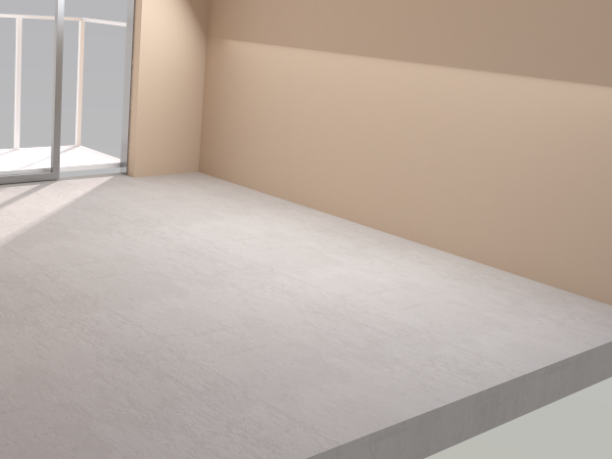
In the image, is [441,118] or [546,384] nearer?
[546,384]

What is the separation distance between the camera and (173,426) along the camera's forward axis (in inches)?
106

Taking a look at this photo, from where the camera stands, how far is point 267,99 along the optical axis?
19.4 feet

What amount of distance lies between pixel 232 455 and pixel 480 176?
8.63 feet

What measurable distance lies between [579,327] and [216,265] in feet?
5.58

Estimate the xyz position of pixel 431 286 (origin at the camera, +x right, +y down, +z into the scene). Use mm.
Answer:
(609, 275, 4328)

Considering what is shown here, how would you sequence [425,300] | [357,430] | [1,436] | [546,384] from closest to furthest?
[1,436] < [357,430] < [546,384] < [425,300]

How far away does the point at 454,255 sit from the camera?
4907 millimetres

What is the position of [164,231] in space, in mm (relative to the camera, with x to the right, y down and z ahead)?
(-798, 12, 4849)

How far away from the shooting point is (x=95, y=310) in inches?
141

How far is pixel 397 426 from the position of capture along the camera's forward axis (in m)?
2.88

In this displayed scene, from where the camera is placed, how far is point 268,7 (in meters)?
5.79

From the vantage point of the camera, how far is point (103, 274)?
4.03 m

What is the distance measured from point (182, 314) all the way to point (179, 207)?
1868 mm

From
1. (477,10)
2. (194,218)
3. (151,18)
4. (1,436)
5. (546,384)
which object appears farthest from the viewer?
(151,18)

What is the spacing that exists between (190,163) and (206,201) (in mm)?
920

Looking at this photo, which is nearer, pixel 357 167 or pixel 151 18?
pixel 357 167

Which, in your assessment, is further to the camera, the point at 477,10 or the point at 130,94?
the point at 130,94

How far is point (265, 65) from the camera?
5.88 metres

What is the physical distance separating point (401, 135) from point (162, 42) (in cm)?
201

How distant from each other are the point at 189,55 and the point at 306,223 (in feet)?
5.78

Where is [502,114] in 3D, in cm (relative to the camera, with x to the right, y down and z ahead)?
(102, -60, 459)

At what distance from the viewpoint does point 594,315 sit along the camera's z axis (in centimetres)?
413
